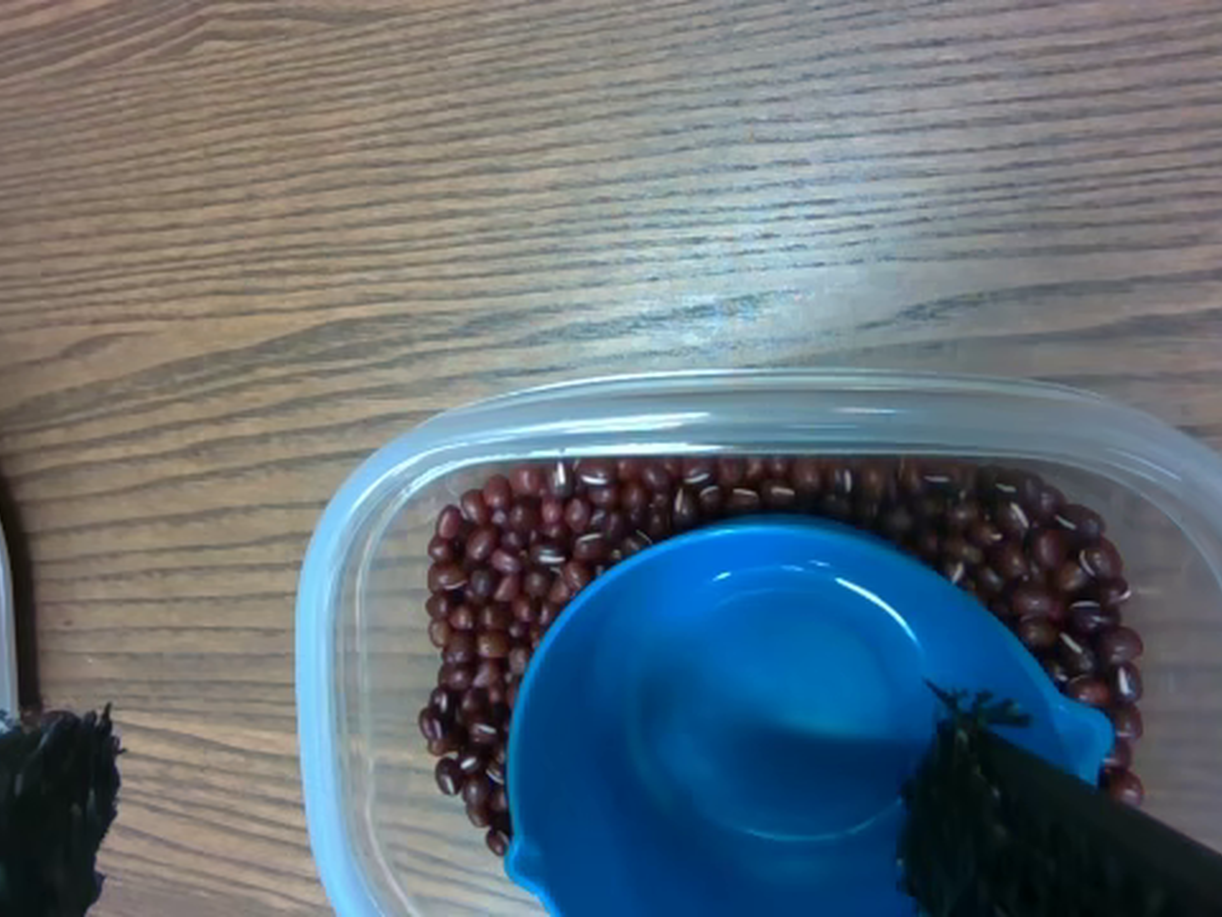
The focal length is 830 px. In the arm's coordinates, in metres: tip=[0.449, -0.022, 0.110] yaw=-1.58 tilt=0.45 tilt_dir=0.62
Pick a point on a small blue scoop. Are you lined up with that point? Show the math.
Small blue scoop: at (729, 711)
Spot straight below the gripper: (601, 641)
Gap right in the picture: about 0.020 m
Gap up in the picture: about -0.016 m
Picture right, in the arm's axes = (cos(yaw), sin(yaw)) = (cos(-1.58), sin(-1.58)) = (-0.009, -1.000)
Picture up, in the arm's axes = (-sin(yaw), cos(yaw)) = (1.000, -0.009)
Move = gap right * picture right + gap up * picture up = 0.020 * (-0.009, -1.000) + (-0.016) * (1.000, -0.009) = (-0.016, -0.020) m
Target = tip + move = (0.449, -0.022) + (-0.016, -0.020) = (0.433, -0.042) m
Length of the move = sqrt((-0.016)^2 + (-0.020)^2) = 0.026 m
Lined up (within 0.02 m)? 0.026 >= 0.02, so no
